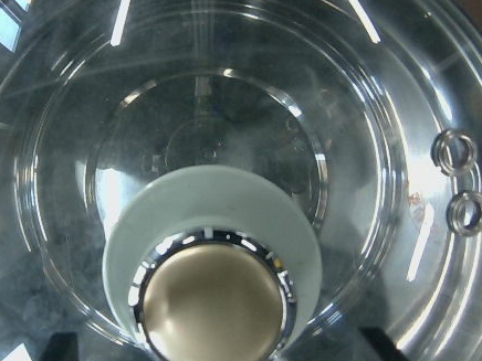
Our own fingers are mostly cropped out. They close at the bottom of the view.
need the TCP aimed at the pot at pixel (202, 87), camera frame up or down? Up.
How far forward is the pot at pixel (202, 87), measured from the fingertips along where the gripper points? 12.8 cm.
